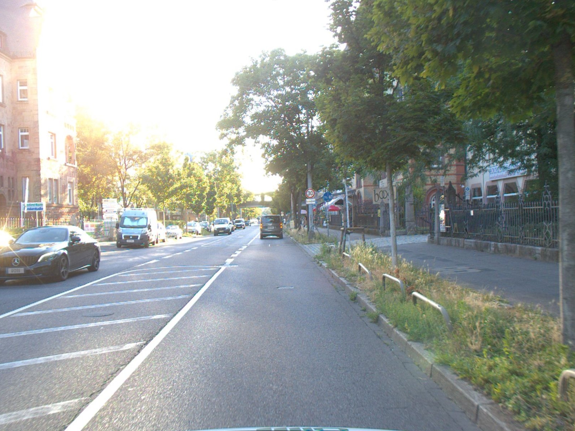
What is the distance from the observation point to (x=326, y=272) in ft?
53.3

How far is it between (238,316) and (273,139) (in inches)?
1071

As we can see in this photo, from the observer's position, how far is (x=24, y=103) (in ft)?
143

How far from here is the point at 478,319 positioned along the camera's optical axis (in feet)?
22.1

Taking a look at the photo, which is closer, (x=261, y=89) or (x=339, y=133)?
(x=339, y=133)

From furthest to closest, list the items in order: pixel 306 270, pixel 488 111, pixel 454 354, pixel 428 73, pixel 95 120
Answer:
pixel 95 120 → pixel 306 270 → pixel 488 111 → pixel 454 354 → pixel 428 73

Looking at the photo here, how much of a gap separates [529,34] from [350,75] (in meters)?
7.31

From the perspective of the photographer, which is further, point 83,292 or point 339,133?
point 83,292

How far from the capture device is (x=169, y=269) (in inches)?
699

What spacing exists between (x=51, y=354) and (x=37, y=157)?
135 ft

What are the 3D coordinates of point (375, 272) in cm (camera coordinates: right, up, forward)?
(182, -114, 1211)

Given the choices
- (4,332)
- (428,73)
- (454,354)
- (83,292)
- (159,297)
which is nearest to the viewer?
(428,73)

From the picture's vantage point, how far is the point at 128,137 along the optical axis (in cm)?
6344

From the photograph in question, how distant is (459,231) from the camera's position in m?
20.8

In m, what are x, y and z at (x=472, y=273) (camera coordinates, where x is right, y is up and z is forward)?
(4.11, -1.22, 13.03)

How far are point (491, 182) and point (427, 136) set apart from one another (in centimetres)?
3822

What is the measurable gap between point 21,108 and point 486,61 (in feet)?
146

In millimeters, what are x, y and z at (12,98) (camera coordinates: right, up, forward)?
(-20969, 8497, 43638)

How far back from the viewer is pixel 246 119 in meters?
36.9

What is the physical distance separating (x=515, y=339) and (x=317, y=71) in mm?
7519

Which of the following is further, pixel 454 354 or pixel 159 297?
pixel 159 297

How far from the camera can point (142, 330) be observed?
8026 mm

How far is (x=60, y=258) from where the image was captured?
14.9 meters
